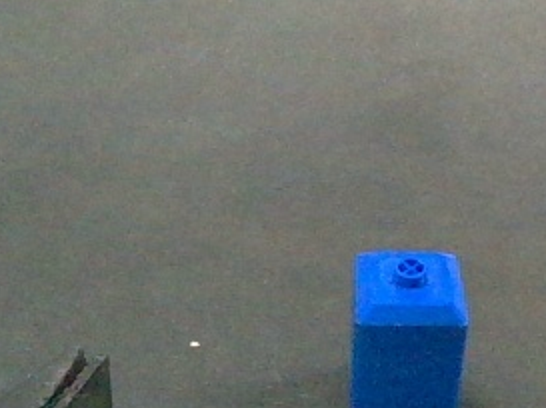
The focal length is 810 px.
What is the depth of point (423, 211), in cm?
51.1
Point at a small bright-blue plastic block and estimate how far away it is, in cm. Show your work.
Location: (411, 349)
Endpoints: (353, 347), (467, 347)
Apparent size = 467 - 353 = 114 px
Physical size: about 4.5 cm
Distance from the camera = focal length * physical size / apparent size = 810 * 4.5 / 114 = 32.0 cm
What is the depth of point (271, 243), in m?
0.474
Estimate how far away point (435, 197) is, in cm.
52.7
